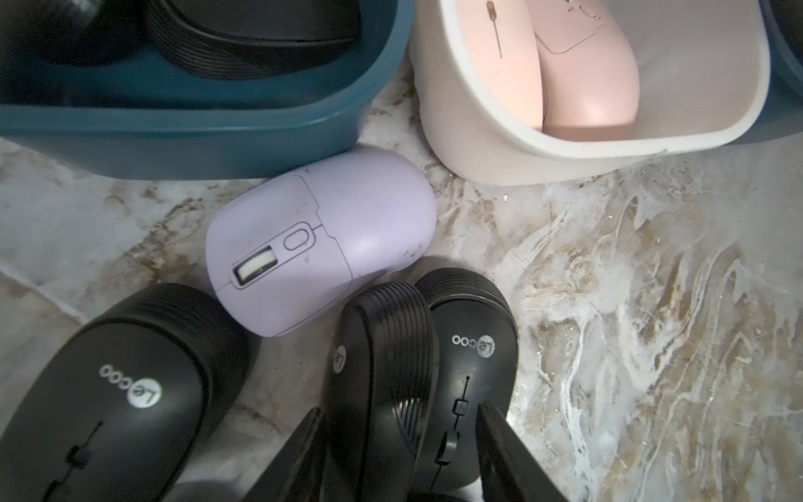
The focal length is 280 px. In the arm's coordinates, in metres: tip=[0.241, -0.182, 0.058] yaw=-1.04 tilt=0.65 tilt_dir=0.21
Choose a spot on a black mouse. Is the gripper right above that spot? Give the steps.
Black mouse: at (475, 325)
Spot straight below the gripper: (397, 420)
Error right in the picture ≈ 0.040 m
Error up in the picture ≈ 0.028 m
Picture right, in the arm's axes = (cos(yaw), sin(yaw)) = (cos(-1.04), sin(-1.04)) = (0.506, -0.862)
Picture up, in the arm's axes = (-sin(yaw), cos(yaw)) = (0.862, 0.506)
Move = error right * picture right + error up * picture up = 0.040 * (0.506, -0.862) + 0.028 * (0.862, 0.506) = (0.044, -0.020) m
New position = tip + move = (0.241, -0.182) + (0.044, -0.020) = (0.285, -0.202) m
Distance to move = sqrt(0.044^2 + (-0.020)^2) = 0.048 m
Lined up (within 0.02 m)? 0.048 >= 0.02, so no
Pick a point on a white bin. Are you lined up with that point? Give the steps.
White bin: at (698, 44)
Spot straight below the gripper: (397, 420)
Error right in the picture ≈ 0.163 m
Error up in the picture ≈ 0.164 m
Picture right, in the arm's axes = (cos(yaw), sin(yaw)) = (cos(-1.04), sin(-1.04)) = (0.506, -0.862)
Picture up, in the arm's axes = (-sin(yaw), cos(yaw)) = (0.862, 0.506)
Move = error right * picture right + error up * picture up = 0.163 * (0.506, -0.862) + 0.164 * (0.862, 0.506) = (0.224, -0.058) m
New position = tip + move = (0.241, -0.182) + (0.224, -0.058) = (0.465, -0.240) m
Distance to move = sqrt(0.224^2 + (-0.058)^2) = 0.231 m
Lined up (within 0.02 m)? 0.231 >= 0.02, so no
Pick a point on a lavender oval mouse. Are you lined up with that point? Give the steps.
Lavender oval mouse: at (336, 224)
Spot straight below the gripper: (397, 420)
Error right in the picture ≈ -0.022 m
Error up in the picture ≈ 0.066 m
Picture right, in the arm's axes = (cos(yaw), sin(yaw)) = (cos(-1.04), sin(-1.04)) = (0.506, -0.862)
Picture up, in the arm's axes = (-sin(yaw), cos(yaw)) = (0.862, 0.506)
Move = error right * picture right + error up * picture up = -0.022 * (0.506, -0.862) + 0.066 * (0.862, 0.506) = (0.046, 0.052) m
New position = tip + move = (0.241, -0.182) + (0.046, 0.052) = (0.287, -0.130) m
Distance to move = sqrt(0.046^2 + 0.052^2) = 0.069 m
Lined up (within 0.02 m)? 0.069 >= 0.02, so no
